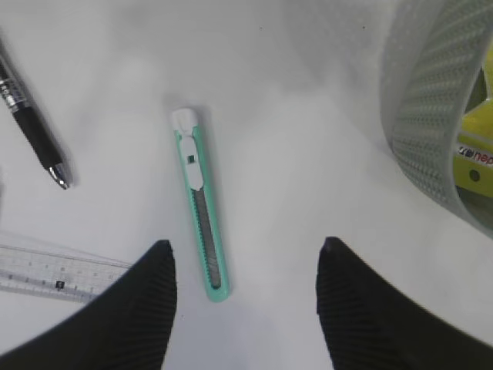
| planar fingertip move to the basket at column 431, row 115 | right 9 cm, up 2 cm |
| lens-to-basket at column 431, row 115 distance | 18 cm |
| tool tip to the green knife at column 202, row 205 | 12 cm |
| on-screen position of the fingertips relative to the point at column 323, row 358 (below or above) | above |
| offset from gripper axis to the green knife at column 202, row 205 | left 2 cm, down 5 cm |
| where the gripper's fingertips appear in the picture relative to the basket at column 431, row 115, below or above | below |
